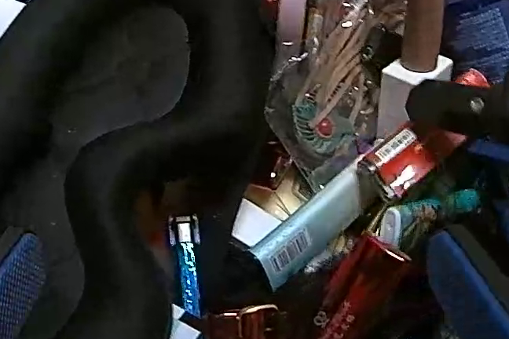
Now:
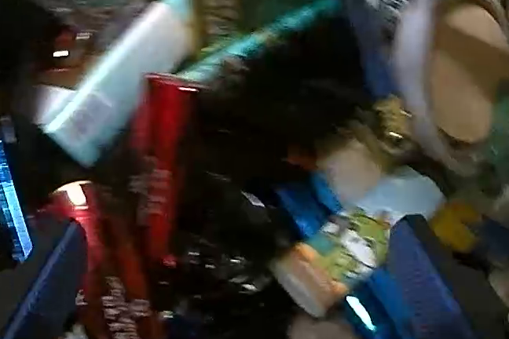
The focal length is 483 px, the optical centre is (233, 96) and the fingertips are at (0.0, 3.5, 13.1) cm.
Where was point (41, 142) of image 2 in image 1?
[237, 258]
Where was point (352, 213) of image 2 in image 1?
out of view
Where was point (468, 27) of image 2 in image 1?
out of view
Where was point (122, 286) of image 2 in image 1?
out of view
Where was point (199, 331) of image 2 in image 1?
out of view
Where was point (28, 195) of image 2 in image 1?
[208, 299]
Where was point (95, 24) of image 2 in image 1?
[310, 162]
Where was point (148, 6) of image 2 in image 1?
[359, 159]
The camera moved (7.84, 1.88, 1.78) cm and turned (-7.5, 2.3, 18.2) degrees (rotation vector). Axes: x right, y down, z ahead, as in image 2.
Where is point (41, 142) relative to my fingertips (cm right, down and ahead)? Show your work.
In image 1: (237, 258)
Lens distortion: noticeable, but triangulation still works here
Corrected for the turn = (237, 258) rotated by (7.5, -2.3, -18.2) degrees = (257, 185)
Parallax in x = 257 - 41 = 216 px
Pixels from centre = 257 - 233 = 24 px
Depth = (focal length * move right - pixels from centre * move ahead) / parallax = (483 * 7.84 - 24 * 1.78) / 216 = (3786.72 - 42.72) / 216 = 3744 / 216 = 17.3 cm
Right of the camera ~ -7.4 cm
Down from the camera ~ 1.8 cm
From the fingertips = (right, down, depth) - fingertips = (-7.4, 1.8, 17.3) - (0.0, 3.5, 13.1) = (-7.4, -1.7, 4.2) cm
Would closing now pinch that exact spot? no
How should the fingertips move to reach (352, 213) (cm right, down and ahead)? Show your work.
In image 1: out of view, so can't triangulate
Estimated depth ~ 16.1 cm
Right of the camera ~ 4.1 cm
Down from the camera ~ 4.1 cm
From the fingertips = (right, down, depth) - fingertips = (4.1, 4.1, 16.1) - (0.0, 3.5, 13.1) = (4.1, 0.6, 3.0) cm
Would closing now pinch that exact spot? no
